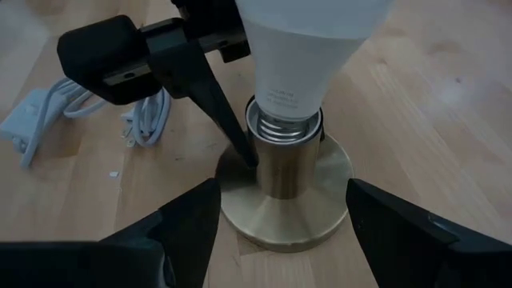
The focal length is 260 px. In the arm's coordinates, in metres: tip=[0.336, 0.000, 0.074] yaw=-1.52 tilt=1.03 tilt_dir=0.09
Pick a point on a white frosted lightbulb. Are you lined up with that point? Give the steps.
White frosted lightbulb: at (308, 48)
Spot straight below the gripper: (282, 241)
Offset right in the picture ≈ 0.010 m
Offset up in the picture ≈ 0.028 m
Picture right, in the arm's axes = (cos(yaw), sin(yaw)) = (cos(-1.52), sin(-1.52)) = (0.051, -0.999)
Picture up, in the arm's axes = (-sin(yaw), cos(yaw)) = (0.999, 0.051)
Move = offset right × picture right + offset up × picture up = 0.010 × (0.051, -0.999) + 0.028 × (0.999, 0.051) = (0.028, -0.009) m
New position = tip + move = (0.336, 0.000) + (0.028, -0.009) = (0.364, -0.009) m
Distance to move = √(0.028² + (-0.009)²) = 0.029 m
Lined up (within 0.02 m)? 0.029 ≥ 0.02, so no
